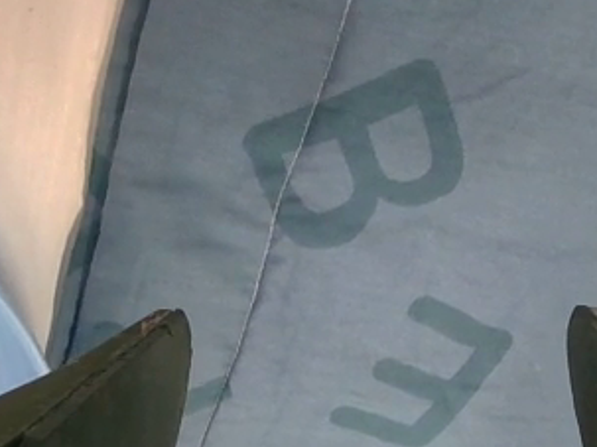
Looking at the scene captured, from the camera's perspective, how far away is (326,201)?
0.217 m

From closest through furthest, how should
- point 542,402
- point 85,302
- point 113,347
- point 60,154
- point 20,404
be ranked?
point 20,404 < point 113,347 < point 60,154 < point 85,302 < point 542,402

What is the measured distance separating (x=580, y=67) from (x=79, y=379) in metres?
0.159

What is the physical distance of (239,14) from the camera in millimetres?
190

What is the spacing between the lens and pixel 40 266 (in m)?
0.218

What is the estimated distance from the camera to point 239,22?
0.191 meters

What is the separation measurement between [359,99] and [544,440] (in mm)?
155

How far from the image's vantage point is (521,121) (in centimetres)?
21.2

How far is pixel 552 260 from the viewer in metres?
0.237

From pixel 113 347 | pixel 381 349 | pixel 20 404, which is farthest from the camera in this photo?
pixel 381 349

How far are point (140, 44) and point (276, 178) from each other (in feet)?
0.163

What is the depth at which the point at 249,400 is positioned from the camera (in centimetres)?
24.9

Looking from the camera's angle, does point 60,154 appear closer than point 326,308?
Yes

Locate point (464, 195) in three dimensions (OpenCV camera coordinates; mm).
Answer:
(48, -8, 222)

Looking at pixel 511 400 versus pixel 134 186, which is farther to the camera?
pixel 511 400

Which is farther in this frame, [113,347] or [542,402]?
[542,402]

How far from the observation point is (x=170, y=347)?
139mm

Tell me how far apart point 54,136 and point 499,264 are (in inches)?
5.25

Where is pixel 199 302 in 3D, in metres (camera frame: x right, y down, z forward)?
(-0.028, 0.023, 0.229)

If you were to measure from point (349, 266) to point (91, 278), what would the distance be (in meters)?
0.073

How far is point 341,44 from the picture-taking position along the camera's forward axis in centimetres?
19.6

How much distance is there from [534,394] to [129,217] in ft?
0.501

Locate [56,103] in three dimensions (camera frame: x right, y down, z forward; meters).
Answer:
(-0.060, -0.030, 0.197)
